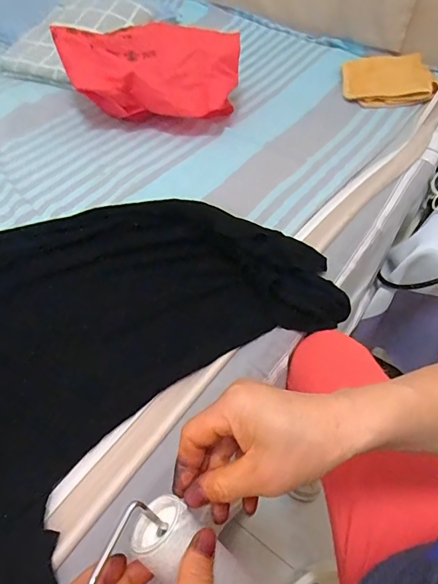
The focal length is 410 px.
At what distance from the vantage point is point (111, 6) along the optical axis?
1.052 meters

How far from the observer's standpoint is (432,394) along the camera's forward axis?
0.295 m

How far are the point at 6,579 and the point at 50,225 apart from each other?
0.477 metres

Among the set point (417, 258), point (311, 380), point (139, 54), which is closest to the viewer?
point (311, 380)

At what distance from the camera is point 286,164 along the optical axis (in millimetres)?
814

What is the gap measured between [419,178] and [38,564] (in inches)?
34.19

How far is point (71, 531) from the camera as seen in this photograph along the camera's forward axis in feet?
1.275

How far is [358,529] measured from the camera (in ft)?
1.468

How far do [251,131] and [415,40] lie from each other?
0.501 m

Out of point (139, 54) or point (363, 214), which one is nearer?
point (363, 214)

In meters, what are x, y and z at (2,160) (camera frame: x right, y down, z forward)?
(-0.401, -0.244, 0.770)

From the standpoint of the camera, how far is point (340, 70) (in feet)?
3.198

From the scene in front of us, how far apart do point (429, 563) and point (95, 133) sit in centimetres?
85.4

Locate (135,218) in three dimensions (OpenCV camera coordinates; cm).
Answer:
(-13.0, -11.5, 64.7)

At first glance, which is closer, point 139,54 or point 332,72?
point 139,54

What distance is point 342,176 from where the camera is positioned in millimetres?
756

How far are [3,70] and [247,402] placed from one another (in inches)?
42.79

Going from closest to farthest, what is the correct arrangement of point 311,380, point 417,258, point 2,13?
point 311,380, point 417,258, point 2,13

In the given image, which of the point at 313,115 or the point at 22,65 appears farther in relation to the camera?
the point at 22,65

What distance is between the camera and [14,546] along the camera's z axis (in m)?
0.366

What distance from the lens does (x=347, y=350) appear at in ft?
1.875

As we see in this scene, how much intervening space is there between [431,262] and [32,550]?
0.714 metres

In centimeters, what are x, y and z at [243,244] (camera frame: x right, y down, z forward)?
(3.5, -6.6, 57.9)
